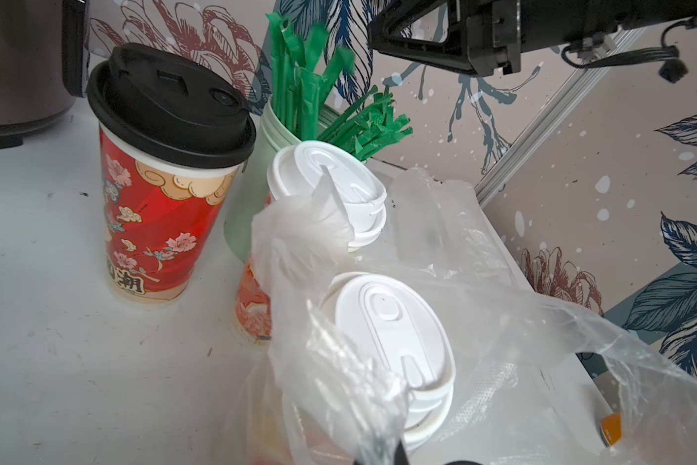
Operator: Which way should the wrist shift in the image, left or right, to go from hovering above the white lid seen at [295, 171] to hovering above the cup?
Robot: left
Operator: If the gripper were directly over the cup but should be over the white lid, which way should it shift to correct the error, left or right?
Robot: right
